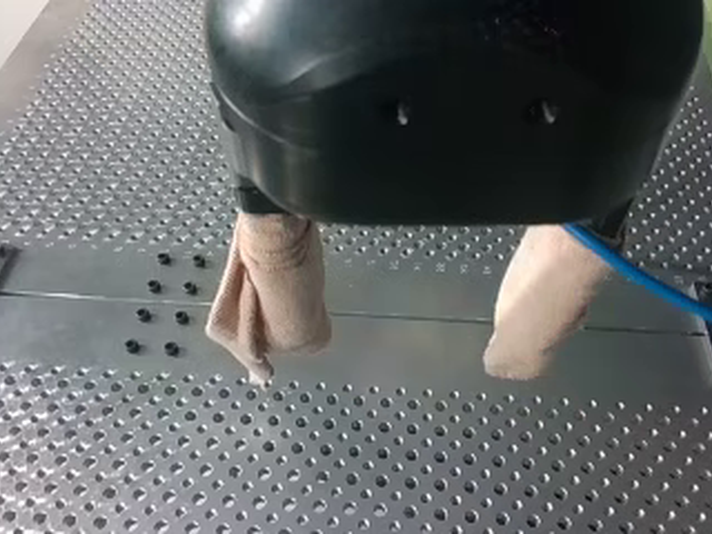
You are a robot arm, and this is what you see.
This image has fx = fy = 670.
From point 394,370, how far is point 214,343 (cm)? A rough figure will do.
14 cm
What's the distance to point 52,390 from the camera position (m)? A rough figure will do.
0.50 m
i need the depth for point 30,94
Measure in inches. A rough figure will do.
29 in
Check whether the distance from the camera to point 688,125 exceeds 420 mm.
yes
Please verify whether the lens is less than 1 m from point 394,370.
yes
